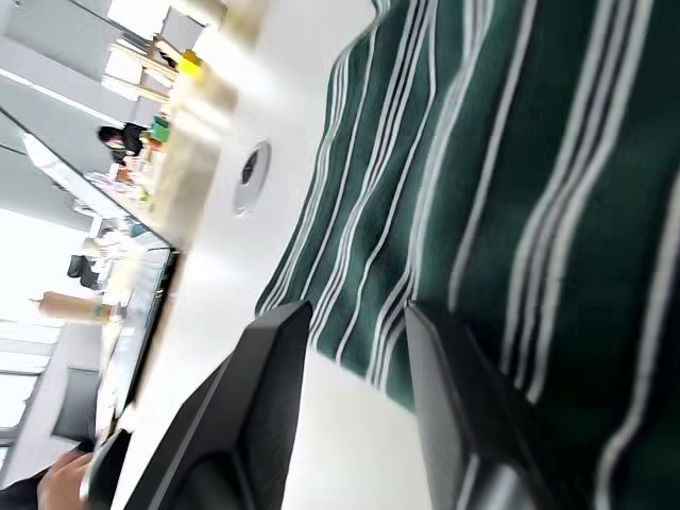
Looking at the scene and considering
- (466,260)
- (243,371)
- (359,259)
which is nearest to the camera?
(243,371)

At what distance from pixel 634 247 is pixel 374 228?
0.265ft

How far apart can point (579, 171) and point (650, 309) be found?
0.120ft

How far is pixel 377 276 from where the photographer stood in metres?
0.12

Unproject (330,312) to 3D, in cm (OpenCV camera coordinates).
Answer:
(-0.7, 1.6, 14.0)

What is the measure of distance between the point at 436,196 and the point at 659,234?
0.185 ft

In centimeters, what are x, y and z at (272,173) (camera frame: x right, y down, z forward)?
(-5.9, -8.2, 25.3)

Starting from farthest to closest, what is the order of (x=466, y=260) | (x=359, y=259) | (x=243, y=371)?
1. (x=359, y=259)
2. (x=466, y=260)
3. (x=243, y=371)

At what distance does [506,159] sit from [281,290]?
133 mm

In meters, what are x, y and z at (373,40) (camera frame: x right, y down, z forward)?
(0.014, -0.124, 0.169)

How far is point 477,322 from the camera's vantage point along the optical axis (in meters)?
0.09

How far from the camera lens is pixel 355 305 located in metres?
0.13

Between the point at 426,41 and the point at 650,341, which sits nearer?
the point at 650,341

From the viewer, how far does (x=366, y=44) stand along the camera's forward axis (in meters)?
0.17

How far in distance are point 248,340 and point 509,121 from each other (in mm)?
95

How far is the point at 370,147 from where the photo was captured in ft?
0.51

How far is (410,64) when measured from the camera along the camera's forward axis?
0.470 feet

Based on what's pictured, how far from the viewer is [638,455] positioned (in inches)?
2.47

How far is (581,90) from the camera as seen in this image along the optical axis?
8.4cm

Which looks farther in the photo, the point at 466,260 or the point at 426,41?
the point at 426,41

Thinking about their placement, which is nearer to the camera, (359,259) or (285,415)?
(285,415)

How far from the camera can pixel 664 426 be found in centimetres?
6.1

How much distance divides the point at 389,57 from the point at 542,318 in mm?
142
